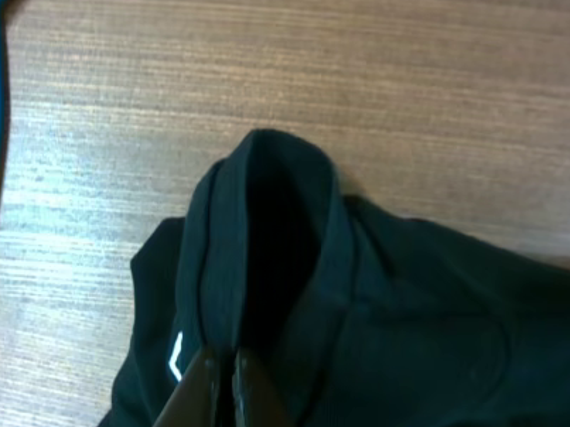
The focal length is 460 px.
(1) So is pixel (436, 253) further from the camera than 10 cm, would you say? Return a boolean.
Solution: True
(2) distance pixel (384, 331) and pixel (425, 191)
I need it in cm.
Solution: Roughly 7.0 cm in a straight line.
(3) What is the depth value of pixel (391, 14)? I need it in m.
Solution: Depth: 0.239 m.
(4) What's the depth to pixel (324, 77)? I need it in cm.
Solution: Looks like 23.4 cm.
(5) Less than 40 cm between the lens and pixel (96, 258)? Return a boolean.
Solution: True
